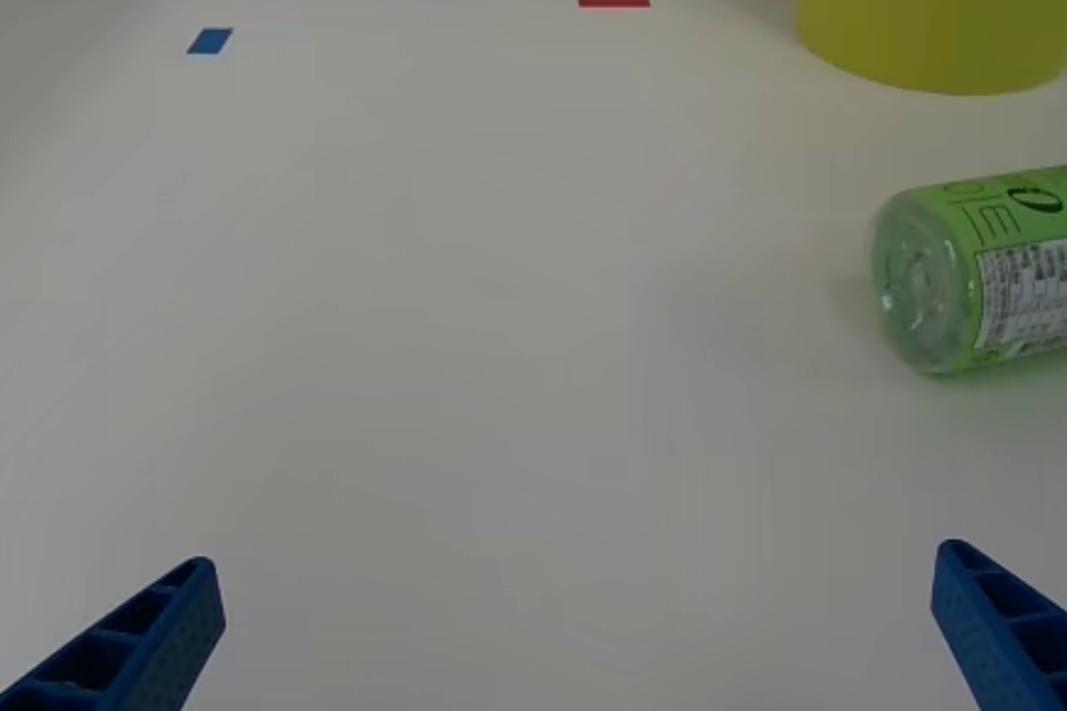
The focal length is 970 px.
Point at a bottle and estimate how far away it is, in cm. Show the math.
Position in the image: (962, 275)
Endpoints: (1018, 174), (1046, 348)
Apparent size = √((1046 − 1018)² + (348 − 174)²) = 176 px
Physical size ≈ 5.9 cm
Distance = focal length × physical size / apparent size = 970 × 5.9 / 176 = 32.5 cm
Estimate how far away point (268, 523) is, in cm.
27.8
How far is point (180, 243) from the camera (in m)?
0.40
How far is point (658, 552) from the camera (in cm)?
27.1
